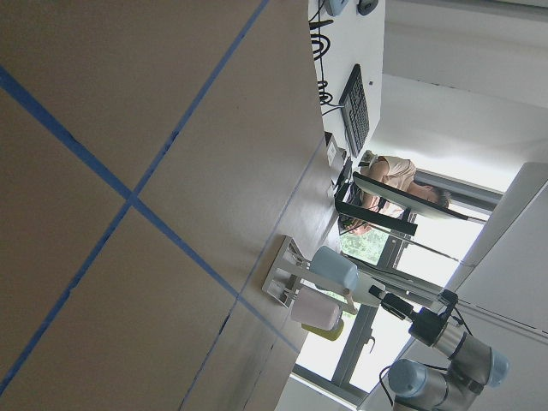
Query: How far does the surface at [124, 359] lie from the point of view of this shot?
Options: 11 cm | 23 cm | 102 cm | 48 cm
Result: 48 cm
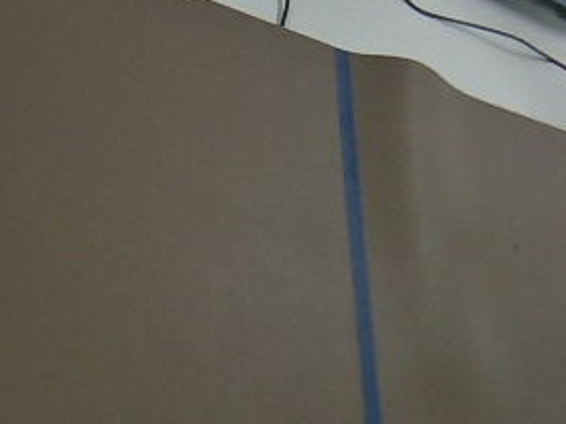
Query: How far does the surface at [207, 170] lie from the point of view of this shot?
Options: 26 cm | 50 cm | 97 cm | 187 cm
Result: 50 cm
